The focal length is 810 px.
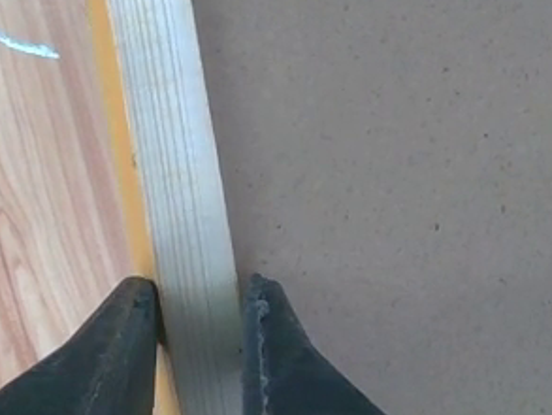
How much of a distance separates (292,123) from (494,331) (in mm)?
68

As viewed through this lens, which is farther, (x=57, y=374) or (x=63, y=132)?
(x=63, y=132)

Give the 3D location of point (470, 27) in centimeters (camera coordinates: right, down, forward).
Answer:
(3.9, -3.7, 16.8)

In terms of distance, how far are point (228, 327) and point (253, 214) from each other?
0.025 metres

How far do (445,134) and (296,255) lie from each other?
0.131ft

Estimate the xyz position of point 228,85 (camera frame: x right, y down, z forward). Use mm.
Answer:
(-9, -23, 152)

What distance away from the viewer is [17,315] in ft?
1.201

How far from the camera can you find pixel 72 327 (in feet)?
1.190

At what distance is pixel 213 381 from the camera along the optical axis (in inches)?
5.78

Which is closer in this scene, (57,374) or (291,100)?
(57,374)

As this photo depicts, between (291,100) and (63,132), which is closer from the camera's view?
(291,100)

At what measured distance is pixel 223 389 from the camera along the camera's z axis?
14.8 cm

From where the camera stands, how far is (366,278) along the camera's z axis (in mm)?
172

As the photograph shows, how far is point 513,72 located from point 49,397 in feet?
0.405

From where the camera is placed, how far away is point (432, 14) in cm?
16.5

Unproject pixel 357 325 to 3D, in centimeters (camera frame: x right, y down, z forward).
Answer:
(1.7, 2.5, 17.4)

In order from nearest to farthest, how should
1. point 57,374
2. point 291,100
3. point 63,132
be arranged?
1. point 57,374
2. point 291,100
3. point 63,132

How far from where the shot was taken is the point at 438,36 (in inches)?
6.54

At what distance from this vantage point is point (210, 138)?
14.1 centimetres

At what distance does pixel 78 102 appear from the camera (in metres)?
0.340

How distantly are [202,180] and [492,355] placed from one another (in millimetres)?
85

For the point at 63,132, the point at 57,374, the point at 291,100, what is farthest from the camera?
the point at 63,132

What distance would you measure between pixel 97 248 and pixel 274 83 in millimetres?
216
